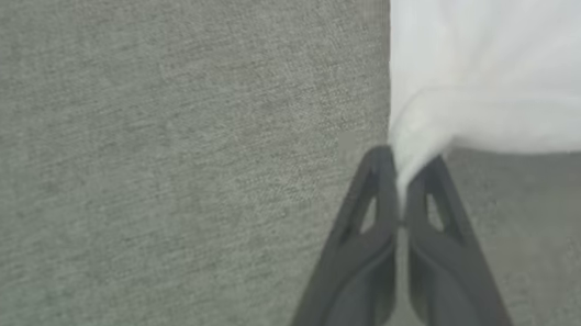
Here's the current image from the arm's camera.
1. depth of the point at 301,122
Give it in cm. Digits only.
16.7
2. How far away from the viewer does the point at 310,179 sit? Give it in cm. Digits only.
16.1
3. From the viewpoint of this shot, is the point at 165,171 under 8.2 centimeters away? Write 1 for yes and 0 for no.
0
4. Tell me the distance from the viewpoint to the point at 281,54. Give it in cm. Digits only.
17.6
